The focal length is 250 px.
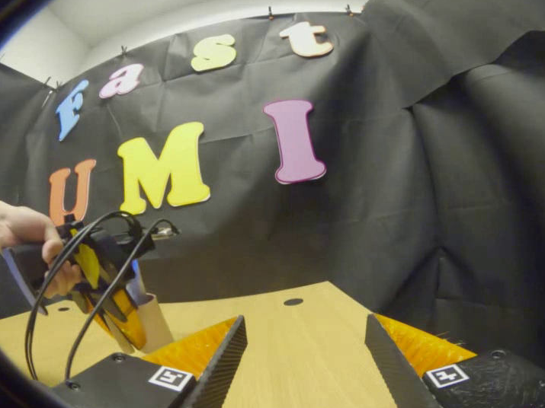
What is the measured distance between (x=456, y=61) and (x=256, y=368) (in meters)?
0.920

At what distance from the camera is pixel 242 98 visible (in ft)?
2.884

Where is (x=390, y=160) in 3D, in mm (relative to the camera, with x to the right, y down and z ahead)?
(377, -162, 711)

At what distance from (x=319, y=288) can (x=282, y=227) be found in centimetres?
24.6

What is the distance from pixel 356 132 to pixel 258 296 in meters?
0.697

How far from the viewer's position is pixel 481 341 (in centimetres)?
39.2

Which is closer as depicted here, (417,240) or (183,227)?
(417,240)

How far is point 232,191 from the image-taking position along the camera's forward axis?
79.2 centimetres

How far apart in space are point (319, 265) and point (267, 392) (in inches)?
22.00

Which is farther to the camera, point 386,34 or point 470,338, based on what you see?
point 386,34

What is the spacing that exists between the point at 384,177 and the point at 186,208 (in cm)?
66.9

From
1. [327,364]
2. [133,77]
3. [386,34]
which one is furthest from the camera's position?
[133,77]

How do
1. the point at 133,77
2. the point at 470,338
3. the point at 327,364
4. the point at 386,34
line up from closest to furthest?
1. the point at 327,364
2. the point at 470,338
3. the point at 386,34
4. the point at 133,77

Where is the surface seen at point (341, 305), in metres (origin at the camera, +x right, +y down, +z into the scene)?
(0.156, 0.275, 0.518)

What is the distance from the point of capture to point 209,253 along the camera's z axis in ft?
2.510

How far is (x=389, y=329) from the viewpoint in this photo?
0.110 meters

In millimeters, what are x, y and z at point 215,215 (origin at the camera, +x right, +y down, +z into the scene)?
(-188, 43, 785)

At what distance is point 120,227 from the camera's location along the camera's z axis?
0.801 metres

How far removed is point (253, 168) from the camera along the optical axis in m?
0.792

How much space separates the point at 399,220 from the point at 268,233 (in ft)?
1.363

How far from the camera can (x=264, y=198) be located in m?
0.776

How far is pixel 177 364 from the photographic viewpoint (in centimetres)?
8.2

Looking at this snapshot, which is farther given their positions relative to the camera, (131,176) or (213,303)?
(131,176)
